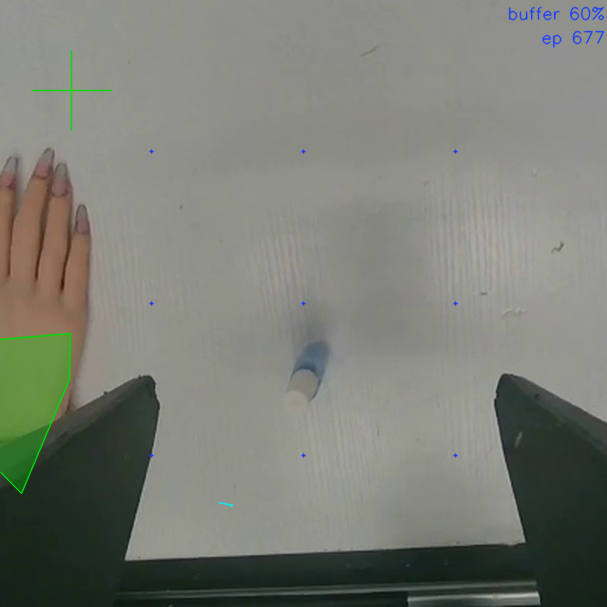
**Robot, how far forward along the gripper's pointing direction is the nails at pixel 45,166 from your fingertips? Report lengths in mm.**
251 mm.

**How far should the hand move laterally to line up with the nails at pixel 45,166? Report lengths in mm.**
193 mm to the left.

